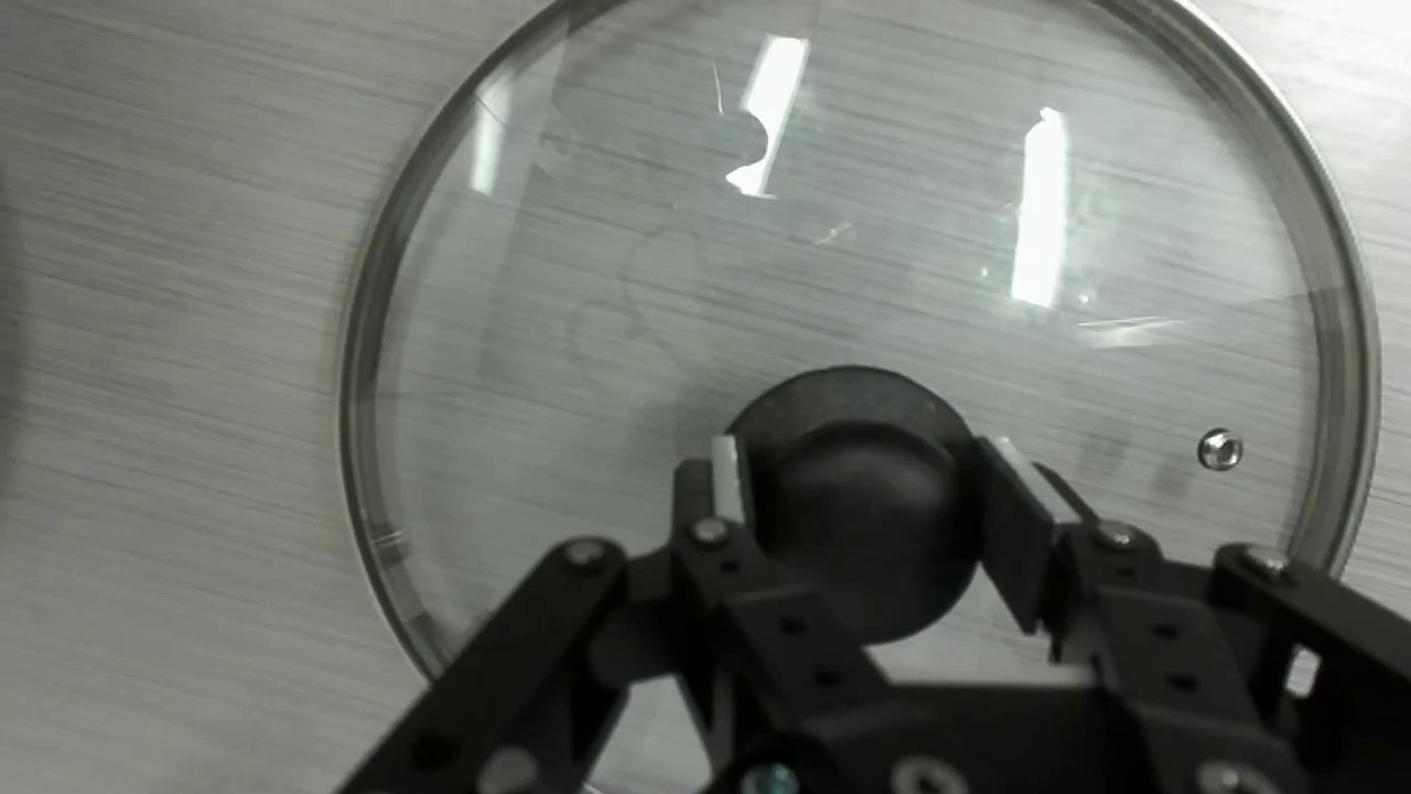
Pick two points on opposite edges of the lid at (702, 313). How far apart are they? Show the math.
Actual size ~ 24.7 cm
Edges: (344, 354), (1352, 240)
Apparent size = sqrt((1352 - 344)**2 + (354 - 240)**2) = 1014 px
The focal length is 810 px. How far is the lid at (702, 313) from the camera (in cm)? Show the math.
Distance = focal length * actual size / apparent size = 810 * 24.7 / 1014 = 19.7 cm
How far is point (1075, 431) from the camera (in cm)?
20.6
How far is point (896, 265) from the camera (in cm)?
20.1
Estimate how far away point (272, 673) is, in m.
0.25
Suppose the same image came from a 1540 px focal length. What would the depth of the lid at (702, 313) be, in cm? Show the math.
Distance = focal length * actual size / apparent size = 1540 * 24.7 / 1014 = 37.5 cm
